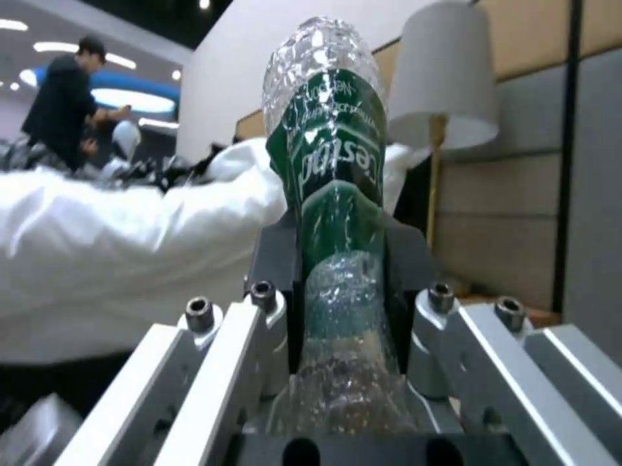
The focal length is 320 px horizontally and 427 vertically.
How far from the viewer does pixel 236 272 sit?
2.210ft

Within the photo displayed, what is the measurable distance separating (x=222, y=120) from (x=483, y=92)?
91.30 inches

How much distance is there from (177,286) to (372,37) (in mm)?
1210

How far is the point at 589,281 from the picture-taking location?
72.0cm

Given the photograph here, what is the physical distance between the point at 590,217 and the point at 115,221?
39.30 inches

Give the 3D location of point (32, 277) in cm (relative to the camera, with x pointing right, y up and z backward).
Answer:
(-41.8, -5.1, -46.8)

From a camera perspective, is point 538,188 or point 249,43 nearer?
point 538,188

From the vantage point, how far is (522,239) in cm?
84.0

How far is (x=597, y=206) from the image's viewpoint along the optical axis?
28.21 inches

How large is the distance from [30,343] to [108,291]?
0.12 meters

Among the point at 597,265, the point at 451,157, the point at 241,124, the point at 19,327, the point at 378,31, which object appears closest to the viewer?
the point at 19,327

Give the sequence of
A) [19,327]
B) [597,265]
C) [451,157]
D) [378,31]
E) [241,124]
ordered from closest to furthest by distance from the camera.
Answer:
[19,327]
[597,265]
[451,157]
[378,31]
[241,124]

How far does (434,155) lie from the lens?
2.907ft

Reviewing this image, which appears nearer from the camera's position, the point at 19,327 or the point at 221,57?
the point at 19,327

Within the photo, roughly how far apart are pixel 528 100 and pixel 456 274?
1.365 feet

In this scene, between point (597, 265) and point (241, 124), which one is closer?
point (597, 265)

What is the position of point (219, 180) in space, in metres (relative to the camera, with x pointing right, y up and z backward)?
(-0.258, 0.109, -0.880)

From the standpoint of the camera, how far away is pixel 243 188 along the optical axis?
2.325 ft

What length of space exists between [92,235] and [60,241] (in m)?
0.04

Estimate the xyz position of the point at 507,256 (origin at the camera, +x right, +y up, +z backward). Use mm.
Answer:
(543, -50, -870)

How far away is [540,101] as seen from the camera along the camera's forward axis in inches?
32.33

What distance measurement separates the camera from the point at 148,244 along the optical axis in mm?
544

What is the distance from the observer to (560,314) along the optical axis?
0.76m
